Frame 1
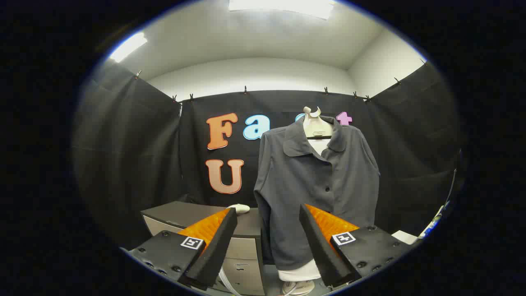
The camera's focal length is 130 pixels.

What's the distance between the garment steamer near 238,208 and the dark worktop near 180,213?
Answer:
They're about 27.9 centimeters apart.
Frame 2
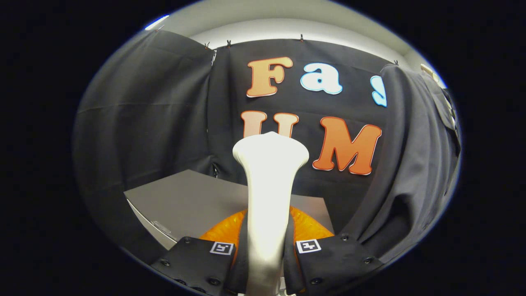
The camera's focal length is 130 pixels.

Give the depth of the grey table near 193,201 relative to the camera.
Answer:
About 28.8 centimeters from the camera.
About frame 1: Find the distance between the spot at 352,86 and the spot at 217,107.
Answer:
It's about 185.0 centimeters.
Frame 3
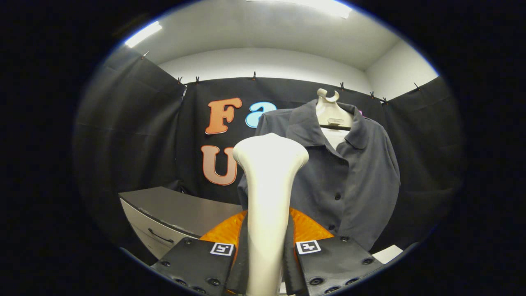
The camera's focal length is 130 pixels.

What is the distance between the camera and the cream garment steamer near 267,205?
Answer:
10.5 centimeters, roughly.
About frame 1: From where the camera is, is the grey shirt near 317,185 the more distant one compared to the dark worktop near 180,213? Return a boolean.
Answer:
False
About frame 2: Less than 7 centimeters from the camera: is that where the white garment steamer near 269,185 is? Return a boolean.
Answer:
False
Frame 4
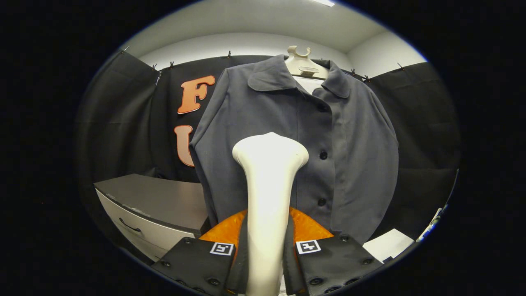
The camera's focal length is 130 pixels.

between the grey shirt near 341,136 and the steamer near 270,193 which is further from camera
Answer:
The grey shirt is farther.
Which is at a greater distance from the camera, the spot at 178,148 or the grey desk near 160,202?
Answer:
The farther one is the spot at 178,148.
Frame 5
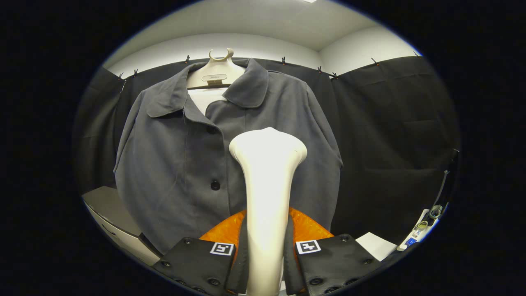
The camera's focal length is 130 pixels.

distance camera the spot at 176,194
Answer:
That's 17.4 centimeters.
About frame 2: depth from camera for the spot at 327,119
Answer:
About 65.4 centimeters from the camera.
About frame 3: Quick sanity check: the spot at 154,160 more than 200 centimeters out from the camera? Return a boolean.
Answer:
False
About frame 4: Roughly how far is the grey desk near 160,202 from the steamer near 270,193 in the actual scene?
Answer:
Approximately 33.3 centimeters.
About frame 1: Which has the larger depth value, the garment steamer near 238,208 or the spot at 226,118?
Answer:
The spot at 226,118 lies farther out.
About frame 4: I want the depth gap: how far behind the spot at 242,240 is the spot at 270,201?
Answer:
That's about 3.2 centimeters.
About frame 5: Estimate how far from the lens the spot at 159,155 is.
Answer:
Its depth is about 16.9 centimeters.
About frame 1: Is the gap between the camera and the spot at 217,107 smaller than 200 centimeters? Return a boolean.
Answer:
True
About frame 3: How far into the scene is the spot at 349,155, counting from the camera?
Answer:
The camera is 27.6 centimeters from the spot at 349,155.
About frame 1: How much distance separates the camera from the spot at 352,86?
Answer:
141.9 centimeters or so.
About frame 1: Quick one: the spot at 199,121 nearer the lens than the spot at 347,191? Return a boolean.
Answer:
False
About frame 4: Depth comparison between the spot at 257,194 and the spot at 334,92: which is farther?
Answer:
The spot at 334,92 is the farther one.
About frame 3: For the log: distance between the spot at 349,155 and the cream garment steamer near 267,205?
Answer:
Estimated: 26.3 centimeters.
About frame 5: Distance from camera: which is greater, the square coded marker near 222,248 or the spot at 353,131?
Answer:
That would be the spot at 353,131.
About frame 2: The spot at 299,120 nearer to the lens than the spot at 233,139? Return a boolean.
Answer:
True
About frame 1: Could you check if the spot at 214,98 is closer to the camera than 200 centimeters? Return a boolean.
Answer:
True
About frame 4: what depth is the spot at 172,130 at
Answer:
It's 85.2 centimeters away.
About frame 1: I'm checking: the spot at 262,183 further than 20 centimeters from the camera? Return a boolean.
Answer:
True
